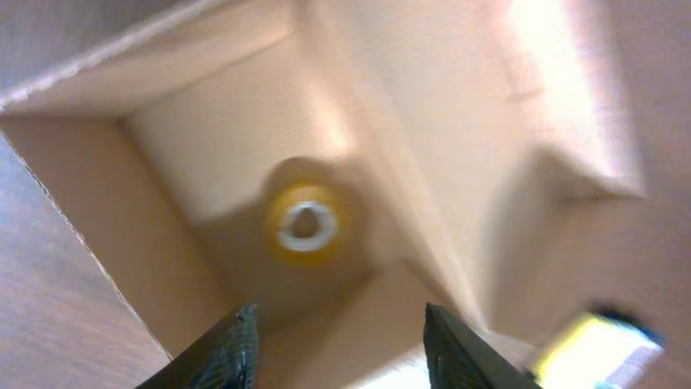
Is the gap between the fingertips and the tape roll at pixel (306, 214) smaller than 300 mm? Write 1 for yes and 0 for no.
1
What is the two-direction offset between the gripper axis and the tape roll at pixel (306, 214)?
left by 27 mm, down by 48 mm
